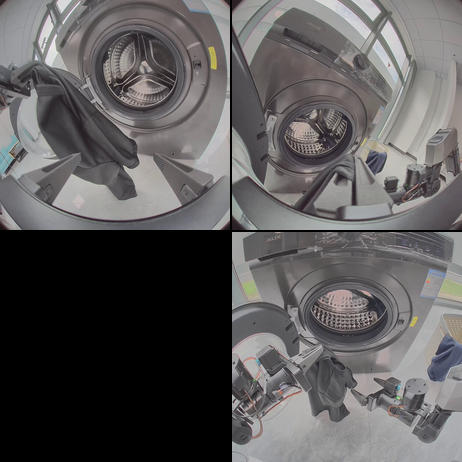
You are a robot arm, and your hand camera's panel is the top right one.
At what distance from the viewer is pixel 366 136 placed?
1.404 feet

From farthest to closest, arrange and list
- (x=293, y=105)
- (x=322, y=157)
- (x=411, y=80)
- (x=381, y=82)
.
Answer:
(x=411, y=80) → (x=322, y=157) → (x=381, y=82) → (x=293, y=105)

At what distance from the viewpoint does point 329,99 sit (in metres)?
0.245

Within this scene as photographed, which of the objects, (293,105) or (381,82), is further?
(381,82)

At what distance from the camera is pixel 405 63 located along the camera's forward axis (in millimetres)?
1604

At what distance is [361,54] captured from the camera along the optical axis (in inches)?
8.44

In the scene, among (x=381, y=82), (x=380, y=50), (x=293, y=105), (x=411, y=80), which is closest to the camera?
(x=293, y=105)

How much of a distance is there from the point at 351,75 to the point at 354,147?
0.360 meters

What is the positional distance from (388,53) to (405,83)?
1.105 metres

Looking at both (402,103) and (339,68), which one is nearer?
(339,68)

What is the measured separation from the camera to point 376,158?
2.034 ft

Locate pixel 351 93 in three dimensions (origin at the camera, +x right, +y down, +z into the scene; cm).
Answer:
(1.4, -7.7, 27.4)

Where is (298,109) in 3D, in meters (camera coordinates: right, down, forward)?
(-0.138, -0.017, 0.203)

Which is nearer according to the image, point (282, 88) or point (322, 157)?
point (282, 88)

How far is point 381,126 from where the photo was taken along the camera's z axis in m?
1.984

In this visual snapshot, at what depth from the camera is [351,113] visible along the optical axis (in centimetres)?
31.6

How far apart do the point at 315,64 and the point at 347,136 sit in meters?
0.339

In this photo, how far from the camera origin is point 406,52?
142.9cm

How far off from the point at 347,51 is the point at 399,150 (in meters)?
2.582

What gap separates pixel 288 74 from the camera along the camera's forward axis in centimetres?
15.5

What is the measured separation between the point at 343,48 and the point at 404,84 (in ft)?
8.019

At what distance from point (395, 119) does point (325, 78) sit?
2.198 metres

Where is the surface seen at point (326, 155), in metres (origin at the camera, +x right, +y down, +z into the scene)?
(-0.115, 0.223, 0.392)
